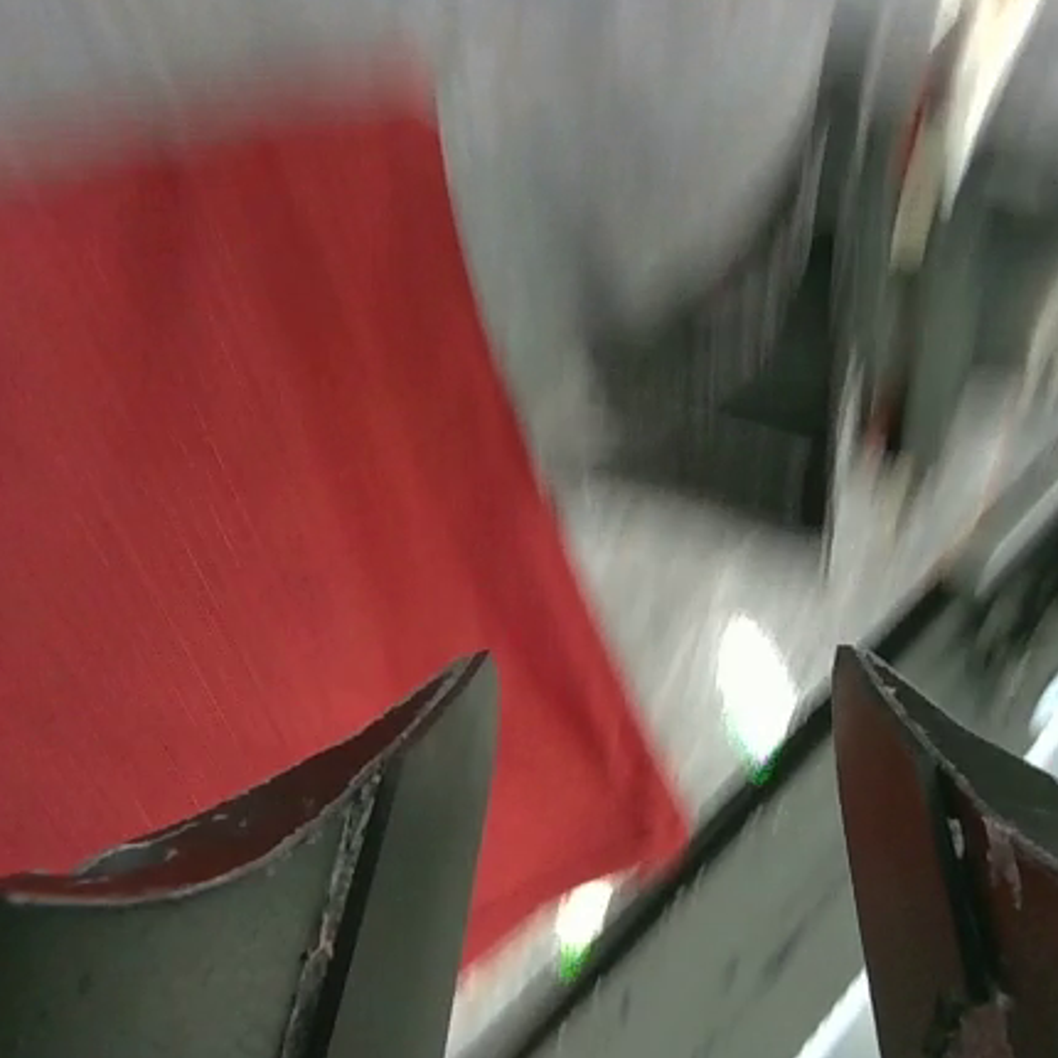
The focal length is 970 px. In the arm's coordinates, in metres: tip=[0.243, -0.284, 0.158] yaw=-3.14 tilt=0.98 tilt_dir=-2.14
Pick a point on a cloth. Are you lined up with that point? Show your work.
Cloth: pixel (207, 498)
Going straight down, the gripper lands at: (339, 582)
Gap right in the image ≈ -0.032 m
Gap up in the image ≈ 0.024 m
Image right, in the arm's axes = (cos(yaw), sin(yaw)) = (cos(-3.14), sin(-3.14)) = (-1.000, -0.002)
Image up, in the arm's axes = (-sin(yaw), cos(yaw)) = (0.002, -1.000)
Move = gap right × image right + gap up × image up = -0.032 × (-1.000, -0.002) + 0.024 × (0.002, -1.000) = (0.032, -0.024) m
Target = tip + move = (0.243, -0.284) + (0.032, -0.024) = (0.275, -0.308) m
Distance to move = √(0.032² + (-0.024)²) = 0.040 m
Lined up (within 0.02 m)? 0.040 ≥ 0.02, so no
